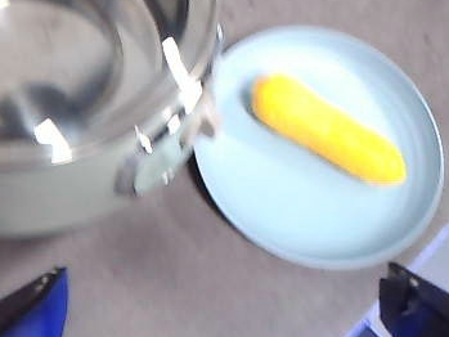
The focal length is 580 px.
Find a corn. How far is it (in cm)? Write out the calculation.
Location: (286, 104)
Edge pixels: (255, 85), (402, 182)
Size in the image = √((402 - 255)² + (182 - 85)²) = 176 px
True size ≈ 13.0 cm
Depth = focal length · true size / size in the image = 580 · 13.0 / 176 = 42.8 cm
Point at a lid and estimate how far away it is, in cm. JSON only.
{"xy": [12, 10], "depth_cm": 39.8}
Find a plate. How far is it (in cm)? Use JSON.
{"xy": [302, 210], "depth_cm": 43.2}
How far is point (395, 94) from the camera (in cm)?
47.4
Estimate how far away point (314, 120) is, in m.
0.425
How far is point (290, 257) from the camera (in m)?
0.412
